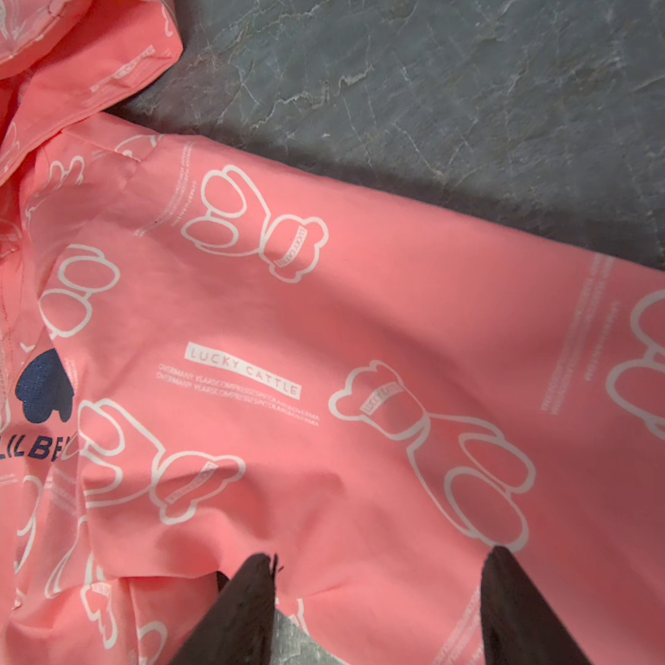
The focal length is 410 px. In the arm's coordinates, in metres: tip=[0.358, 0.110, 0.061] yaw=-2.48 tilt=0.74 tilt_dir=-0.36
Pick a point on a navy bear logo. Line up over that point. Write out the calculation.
Navy bear logo: at (42, 386)
Spot straight below the gripper: (423, 547)
Gap right in the image ≈ -0.198 m
Gap up in the image ≈ 0.050 m
Image right, in the arm's axes = (cos(yaw), sin(yaw)) = (cos(-2.48), sin(-2.48)) = (-0.789, -0.614)
Image up, in the arm's axes = (-sin(yaw), cos(yaw)) = (0.614, -0.789)
Move = gap right * image right + gap up * image up = -0.198 * (-0.789, -0.614) + 0.050 * (0.614, -0.789) = (0.187, 0.082) m
Goal = tip + move = (0.358, 0.110) + (0.187, 0.082) = (0.545, 0.192) m
Length of the move = sqrt(0.187^2 + 0.082^2) = 0.204 m
Lined up before moving (within 0.02 m)? 0.204 >= 0.02, so no
